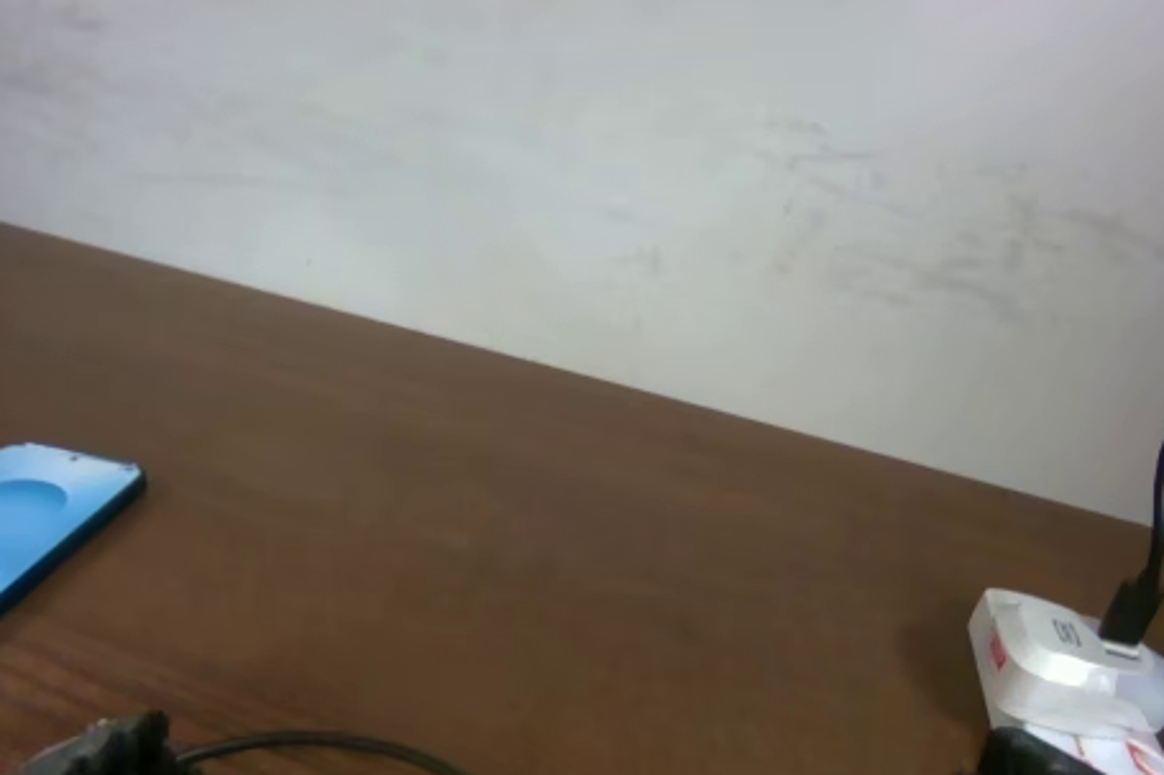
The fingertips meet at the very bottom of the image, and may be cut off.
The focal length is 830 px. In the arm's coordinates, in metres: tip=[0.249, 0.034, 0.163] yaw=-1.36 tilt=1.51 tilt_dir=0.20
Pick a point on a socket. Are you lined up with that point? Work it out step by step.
Socket: pixel (1075, 671)
Where the gripper would land if lowered straight down: below the picture
Gap right in the picture: about 0.222 m
Gap up in the picture: about 0.186 m
Picture right, in the arm's axes = (cos(yaw), sin(yaw)) = (cos(-1.36), sin(-1.36)) = (0.209, -0.978)
Picture up, in the arm's axes = (-sin(yaw), cos(yaw)) = (0.978, 0.209)
Move = gap right * picture right + gap up * picture up = 0.222 * (0.209, -0.978) + 0.186 * (0.978, 0.209) = (0.228, -0.178) m
Goal = tip + move = (0.249, 0.034) + (0.228, -0.178) = (0.477, -0.144) m
Length of the move = sqrt(0.228^2 + (-0.178)^2) = 0.289 m
Lined up (within 0.02 m)? 0.289 >= 0.02, so no
